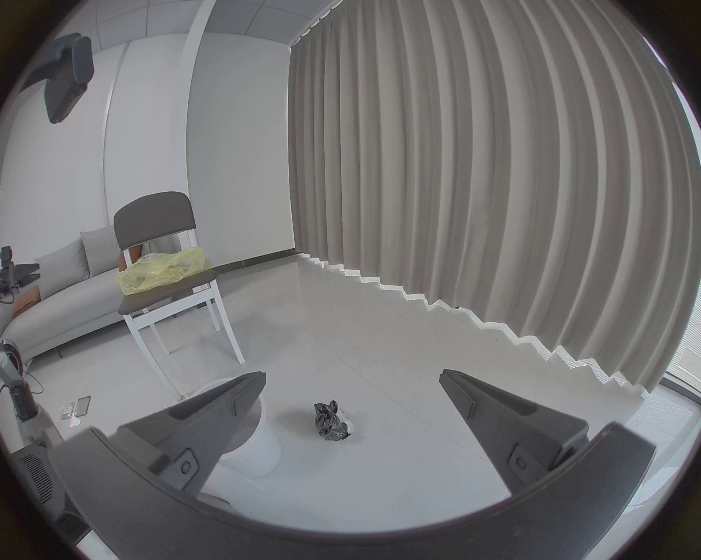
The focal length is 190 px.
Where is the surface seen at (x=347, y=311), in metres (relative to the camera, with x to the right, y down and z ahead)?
(-0.019, 0.191, 1.185)

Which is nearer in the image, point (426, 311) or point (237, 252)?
point (426, 311)

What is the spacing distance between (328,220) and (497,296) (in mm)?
1491

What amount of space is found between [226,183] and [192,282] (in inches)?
67.34

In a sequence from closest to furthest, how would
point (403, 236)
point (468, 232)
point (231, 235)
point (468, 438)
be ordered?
1. point (468, 438)
2. point (468, 232)
3. point (403, 236)
4. point (231, 235)

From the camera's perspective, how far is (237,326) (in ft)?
3.366

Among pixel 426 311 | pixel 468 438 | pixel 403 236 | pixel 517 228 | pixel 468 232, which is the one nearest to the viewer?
pixel 468 438

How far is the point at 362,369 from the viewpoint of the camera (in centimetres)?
75.2

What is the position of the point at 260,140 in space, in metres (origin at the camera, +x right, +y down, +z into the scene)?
(-1.024, -1.601, 1.722)

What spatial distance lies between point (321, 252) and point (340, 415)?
170.4cm

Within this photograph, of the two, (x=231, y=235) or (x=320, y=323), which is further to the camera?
(x=231, y=235)

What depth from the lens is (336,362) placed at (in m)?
0.793

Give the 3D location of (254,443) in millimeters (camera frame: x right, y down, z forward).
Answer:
(-198, 335, 288)

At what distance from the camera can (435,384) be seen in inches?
25.64

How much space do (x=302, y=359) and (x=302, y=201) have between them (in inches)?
70.65

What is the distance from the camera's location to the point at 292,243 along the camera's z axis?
2.387 meters

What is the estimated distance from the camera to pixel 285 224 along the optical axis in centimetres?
224.1

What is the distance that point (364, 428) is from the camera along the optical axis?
515mm

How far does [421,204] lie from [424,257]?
340mm

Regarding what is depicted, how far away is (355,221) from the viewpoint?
62.42 inches

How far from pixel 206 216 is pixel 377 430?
7.390ft

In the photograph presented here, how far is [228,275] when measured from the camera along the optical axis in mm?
1814

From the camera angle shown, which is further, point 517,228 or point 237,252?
point 237,252
